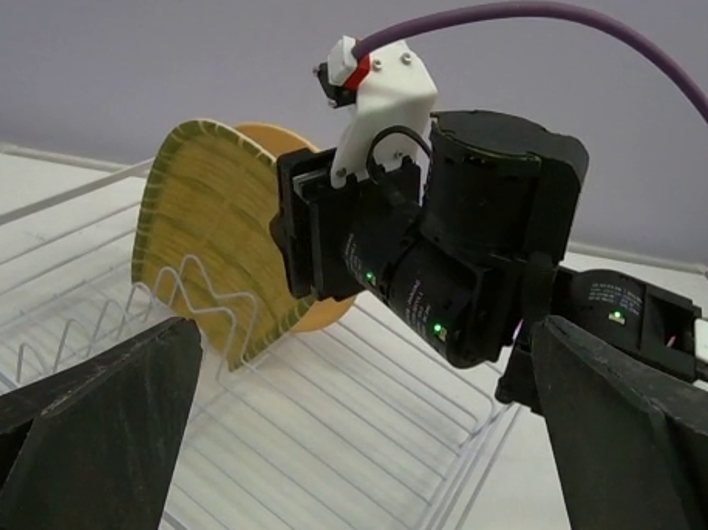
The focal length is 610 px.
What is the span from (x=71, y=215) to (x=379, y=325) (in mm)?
343

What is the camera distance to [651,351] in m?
0.255

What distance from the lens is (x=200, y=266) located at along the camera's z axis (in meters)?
0.524

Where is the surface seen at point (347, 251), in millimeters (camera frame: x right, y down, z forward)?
(-4, -8, 342)

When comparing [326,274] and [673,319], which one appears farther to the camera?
[326,274]

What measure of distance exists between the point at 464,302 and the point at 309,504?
0.917 ft

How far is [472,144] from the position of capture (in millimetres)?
250

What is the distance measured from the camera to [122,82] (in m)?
0.688

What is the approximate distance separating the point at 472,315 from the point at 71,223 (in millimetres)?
503

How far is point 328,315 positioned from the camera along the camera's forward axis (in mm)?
539

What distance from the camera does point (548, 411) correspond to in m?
0.136

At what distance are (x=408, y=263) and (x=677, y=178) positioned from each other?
754 millimetres

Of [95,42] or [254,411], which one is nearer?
[254,411]

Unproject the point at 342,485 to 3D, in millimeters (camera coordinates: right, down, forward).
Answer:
(-9, 182, 499)

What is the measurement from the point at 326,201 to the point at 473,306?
0.105m

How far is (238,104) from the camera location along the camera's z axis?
0.722 m

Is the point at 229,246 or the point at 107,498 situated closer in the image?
the point at 107,498

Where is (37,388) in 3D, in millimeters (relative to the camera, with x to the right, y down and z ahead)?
(-51, 20, 100)

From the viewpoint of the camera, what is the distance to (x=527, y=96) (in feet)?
2.485

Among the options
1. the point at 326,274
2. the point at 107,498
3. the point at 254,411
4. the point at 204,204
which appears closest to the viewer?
the point at 107,498

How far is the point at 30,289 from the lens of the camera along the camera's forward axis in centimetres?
55.8

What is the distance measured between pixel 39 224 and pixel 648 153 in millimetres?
780

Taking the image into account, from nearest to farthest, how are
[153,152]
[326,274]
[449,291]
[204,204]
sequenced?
[449,291], [326,274], [204,204], [153,152]
